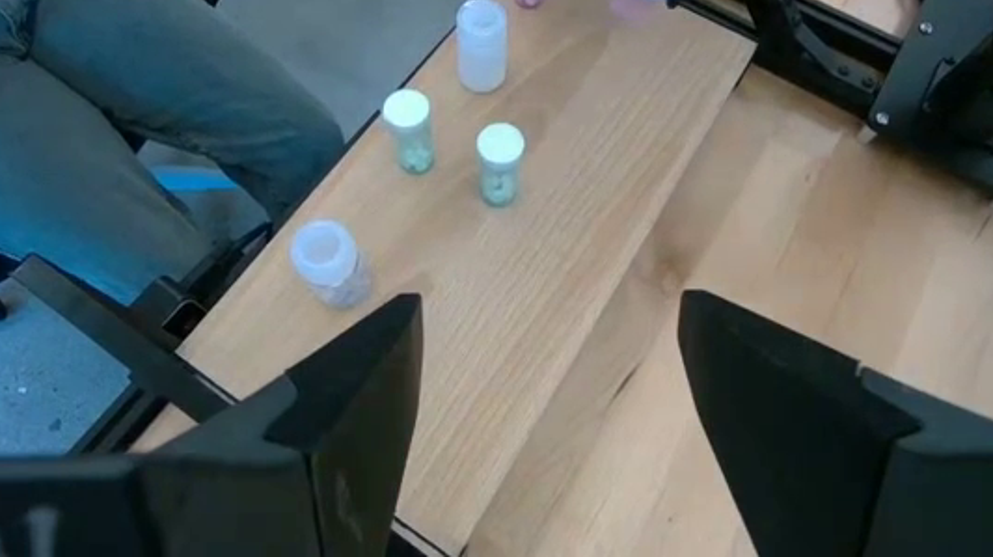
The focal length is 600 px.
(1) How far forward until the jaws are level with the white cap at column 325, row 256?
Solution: Approximately 18.5 centimetres.
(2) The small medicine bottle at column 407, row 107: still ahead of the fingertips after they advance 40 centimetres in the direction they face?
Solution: No.
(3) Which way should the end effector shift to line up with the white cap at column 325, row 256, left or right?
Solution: Left.
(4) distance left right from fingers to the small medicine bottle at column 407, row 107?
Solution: Left: 7.1 centimetres.
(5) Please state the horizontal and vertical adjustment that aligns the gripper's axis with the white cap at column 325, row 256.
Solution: Left: 10.6 centimetres, then down: 7.0 centimetres.
